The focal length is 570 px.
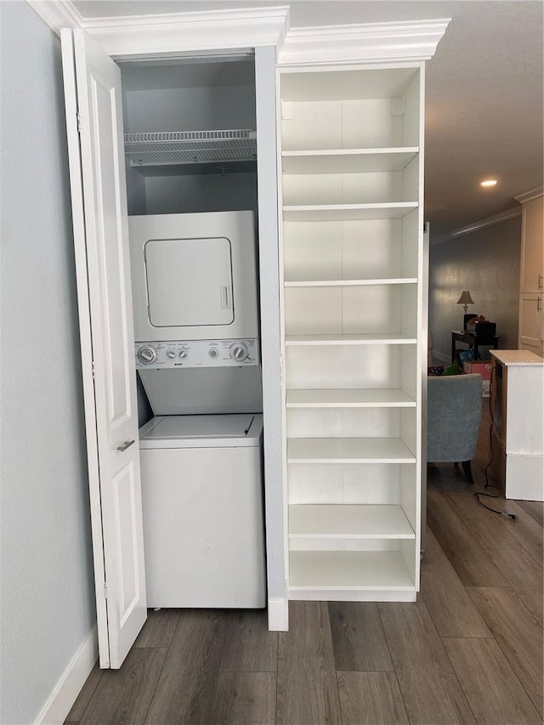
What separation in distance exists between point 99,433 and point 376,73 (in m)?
1.77

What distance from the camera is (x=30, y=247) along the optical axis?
5.77 feet

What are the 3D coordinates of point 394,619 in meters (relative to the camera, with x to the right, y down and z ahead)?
(0.53, 1.10, 2.45)

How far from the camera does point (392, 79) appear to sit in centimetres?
238

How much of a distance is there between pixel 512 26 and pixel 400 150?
62 centimetres

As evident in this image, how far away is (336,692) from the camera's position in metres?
2.01

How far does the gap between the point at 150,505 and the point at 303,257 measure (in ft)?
4.40

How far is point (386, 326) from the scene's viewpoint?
277cm

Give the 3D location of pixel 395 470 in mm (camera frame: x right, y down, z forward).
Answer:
(614, 536, 2830)

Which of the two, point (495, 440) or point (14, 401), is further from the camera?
point (495, 440)

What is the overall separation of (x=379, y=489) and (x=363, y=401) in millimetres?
635

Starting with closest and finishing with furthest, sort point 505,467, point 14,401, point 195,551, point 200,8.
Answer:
point 14,401, point 200,8, point 195,551, point 505,467

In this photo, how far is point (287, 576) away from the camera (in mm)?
2488

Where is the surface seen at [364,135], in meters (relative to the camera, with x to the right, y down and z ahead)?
(0.43, -1.05, 2.64)

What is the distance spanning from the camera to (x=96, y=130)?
6.37ft

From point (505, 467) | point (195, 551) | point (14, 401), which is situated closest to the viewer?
point (14, 401)

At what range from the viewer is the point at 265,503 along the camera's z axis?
7.86 ft

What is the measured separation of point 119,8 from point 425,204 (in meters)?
5.07

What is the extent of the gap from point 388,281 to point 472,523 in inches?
71.7

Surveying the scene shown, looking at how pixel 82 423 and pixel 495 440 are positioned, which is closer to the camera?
pixel 82 423

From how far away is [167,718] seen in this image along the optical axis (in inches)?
74.9

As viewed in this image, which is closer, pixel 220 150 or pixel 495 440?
pixel 220 150

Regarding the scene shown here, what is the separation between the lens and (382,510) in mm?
2773
